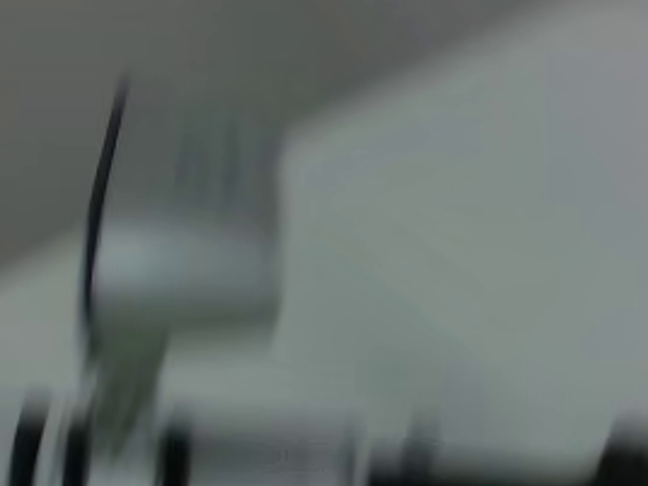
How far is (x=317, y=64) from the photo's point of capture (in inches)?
35.95

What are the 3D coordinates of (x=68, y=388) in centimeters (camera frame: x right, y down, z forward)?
(-10.8, 6.1, 61.6)

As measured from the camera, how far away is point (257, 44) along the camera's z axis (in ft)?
2.931

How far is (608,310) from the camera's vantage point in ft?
1.764

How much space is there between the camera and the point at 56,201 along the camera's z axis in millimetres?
898

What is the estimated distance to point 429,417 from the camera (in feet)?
1.701

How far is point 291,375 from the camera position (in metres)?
0.568

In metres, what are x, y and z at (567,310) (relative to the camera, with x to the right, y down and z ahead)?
(0.091, 0.025, 0.546)

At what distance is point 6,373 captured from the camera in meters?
0.644

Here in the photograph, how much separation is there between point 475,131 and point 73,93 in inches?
11.40

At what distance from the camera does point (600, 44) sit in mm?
708

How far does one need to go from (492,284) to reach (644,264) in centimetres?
6.0

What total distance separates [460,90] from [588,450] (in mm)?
282

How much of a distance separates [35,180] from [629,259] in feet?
1.444

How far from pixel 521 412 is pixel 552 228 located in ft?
0.372

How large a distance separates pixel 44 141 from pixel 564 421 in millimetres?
473

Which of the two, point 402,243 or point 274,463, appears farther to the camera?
point 402,243

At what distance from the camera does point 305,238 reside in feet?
2.142

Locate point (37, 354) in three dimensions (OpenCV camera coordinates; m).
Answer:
(-0.127, 0.049, 0.649)

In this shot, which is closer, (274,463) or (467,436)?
(274,463)
